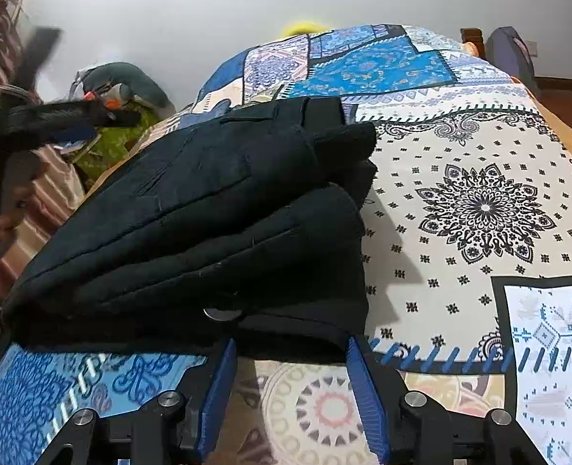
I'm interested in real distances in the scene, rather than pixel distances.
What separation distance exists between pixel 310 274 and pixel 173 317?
6.3cm

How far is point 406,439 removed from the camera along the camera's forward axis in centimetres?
5.6

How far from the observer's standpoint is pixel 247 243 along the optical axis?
10.7 cm

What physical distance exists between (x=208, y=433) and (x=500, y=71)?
49.7cm

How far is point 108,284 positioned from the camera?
0.364ft

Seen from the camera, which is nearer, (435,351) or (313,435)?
(313,435)

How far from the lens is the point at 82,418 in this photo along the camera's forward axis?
0.056 meters

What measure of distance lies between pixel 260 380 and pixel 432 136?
26.4cm

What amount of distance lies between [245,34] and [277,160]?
63.28 inches

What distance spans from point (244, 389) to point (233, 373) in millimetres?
14

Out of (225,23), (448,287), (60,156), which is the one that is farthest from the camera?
(60,156)

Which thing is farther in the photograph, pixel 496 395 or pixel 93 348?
pixel 93 348

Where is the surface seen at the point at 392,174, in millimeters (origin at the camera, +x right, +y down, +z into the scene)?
(88, -50, 235)

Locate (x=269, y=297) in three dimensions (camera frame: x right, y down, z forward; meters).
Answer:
(-0.007, 0.026, 0.120)

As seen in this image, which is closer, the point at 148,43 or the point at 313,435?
the point at 313,435

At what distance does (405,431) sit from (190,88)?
1890 mm

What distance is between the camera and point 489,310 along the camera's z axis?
125 mm

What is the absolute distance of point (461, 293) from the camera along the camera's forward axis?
14.0 cm

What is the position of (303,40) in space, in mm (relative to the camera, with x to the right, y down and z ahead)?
(42, -509, 666)

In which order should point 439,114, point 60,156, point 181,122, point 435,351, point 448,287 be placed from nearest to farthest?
point 435,351, point 448,287, point 439,114, point 181,122, point 60,156

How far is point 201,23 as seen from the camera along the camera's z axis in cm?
127.3

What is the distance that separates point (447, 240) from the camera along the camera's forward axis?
0.171 meters

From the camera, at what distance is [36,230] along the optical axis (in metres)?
1.260
